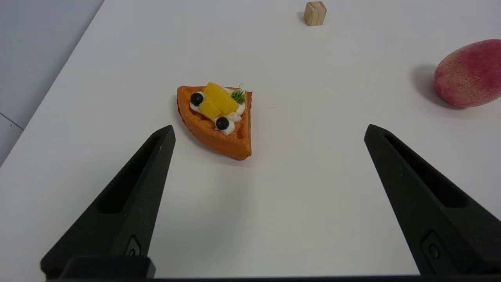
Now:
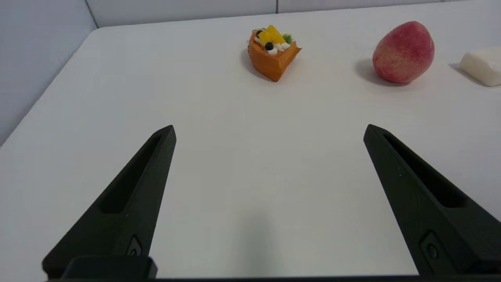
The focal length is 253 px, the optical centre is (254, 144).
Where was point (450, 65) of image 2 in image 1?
out of view
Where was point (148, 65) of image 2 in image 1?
[188, 30]
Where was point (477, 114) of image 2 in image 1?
out of view
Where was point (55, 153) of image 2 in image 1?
[92, 125]
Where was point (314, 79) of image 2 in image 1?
[364, 82]
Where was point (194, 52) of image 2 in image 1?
[239, 20]
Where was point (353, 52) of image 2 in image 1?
[414, 53]
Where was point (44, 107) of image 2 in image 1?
[80, 65]
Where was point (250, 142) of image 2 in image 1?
[285, 150]
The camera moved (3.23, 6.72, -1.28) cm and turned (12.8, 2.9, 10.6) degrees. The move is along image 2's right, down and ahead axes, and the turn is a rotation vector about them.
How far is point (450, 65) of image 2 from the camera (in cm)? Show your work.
Same point in image 1: out of view, so can't triangulate
Depth by eye ≈ 39.8 cm
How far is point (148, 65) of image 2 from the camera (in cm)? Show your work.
Same point in image 1: (188, 30)
Lens distortion: small
With the camera's turn undone = (188, 30) rotated by (-12.8, -2.9, -10.6) degrees = (165, 105)
Disparity in y = 105 - 65 = 40 px
Pixels from centre = 105 - 144 = -39 px
Depth = (focal length × move down - pixels from centre × move ahead) / disparity = (253 × 6.72 - (-39) × (-1.28)) / 40 = (1700.16 - 49.92) / 40 = 1650.24 / 40 = 41.3 cm
